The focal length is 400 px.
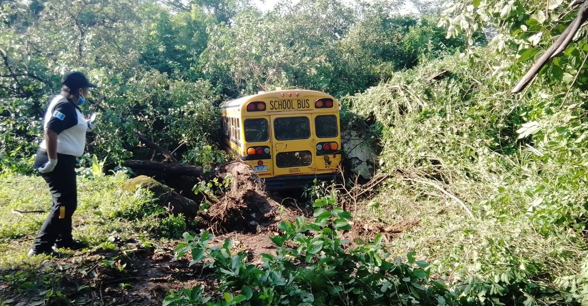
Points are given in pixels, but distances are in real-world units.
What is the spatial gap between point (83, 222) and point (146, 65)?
35.8 ft

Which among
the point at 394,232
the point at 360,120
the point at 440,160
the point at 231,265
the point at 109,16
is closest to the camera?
the point at 231,265

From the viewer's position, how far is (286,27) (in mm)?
13136

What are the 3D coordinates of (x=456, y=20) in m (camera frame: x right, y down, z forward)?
(1.67, -1.36, 4.14)

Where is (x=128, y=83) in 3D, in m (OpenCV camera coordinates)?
(-3.55, -1.48, 8.62)

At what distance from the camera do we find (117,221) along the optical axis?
481cm

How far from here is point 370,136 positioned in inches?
342

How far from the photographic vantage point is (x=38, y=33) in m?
8.04

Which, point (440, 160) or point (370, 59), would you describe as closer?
point (440, 160)

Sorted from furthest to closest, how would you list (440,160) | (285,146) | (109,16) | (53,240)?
(109,16) > (285,146) > (440,160) > (53,240)

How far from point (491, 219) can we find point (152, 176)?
241 inches

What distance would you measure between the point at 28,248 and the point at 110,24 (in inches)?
339

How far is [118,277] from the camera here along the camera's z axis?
353 cm

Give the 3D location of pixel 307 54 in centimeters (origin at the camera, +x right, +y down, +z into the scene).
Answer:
(42, -314, 1283)

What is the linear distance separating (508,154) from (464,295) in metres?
4.31

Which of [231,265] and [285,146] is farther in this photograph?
[285,146]

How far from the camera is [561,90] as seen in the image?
4.63 metres

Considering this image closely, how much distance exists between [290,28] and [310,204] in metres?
7.66

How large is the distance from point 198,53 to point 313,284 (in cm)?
1535

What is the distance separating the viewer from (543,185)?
13.6 feet

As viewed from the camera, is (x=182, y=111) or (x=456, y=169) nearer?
(x=456, y=169)

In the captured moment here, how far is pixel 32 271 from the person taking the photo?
335 cm

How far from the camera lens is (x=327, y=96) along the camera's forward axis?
773 cm
